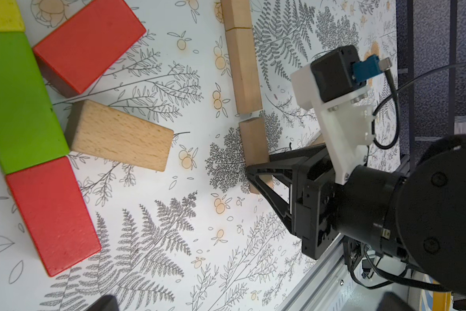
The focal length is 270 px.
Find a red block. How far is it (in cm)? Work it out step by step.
Location: (44, 189)
Edge pixels: (35, 165), (75, 264)
Size in the image = sqrt((75 - 35)^2 + (264 - 165)^2) = 107 px
Real size ≈ 5.6 cm
Depth = focal length * real size / size in the image = 270 * 5.6 / 107 = 14.1 cm
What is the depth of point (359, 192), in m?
0.213
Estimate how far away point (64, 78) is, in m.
0.144
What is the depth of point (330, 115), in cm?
20.8
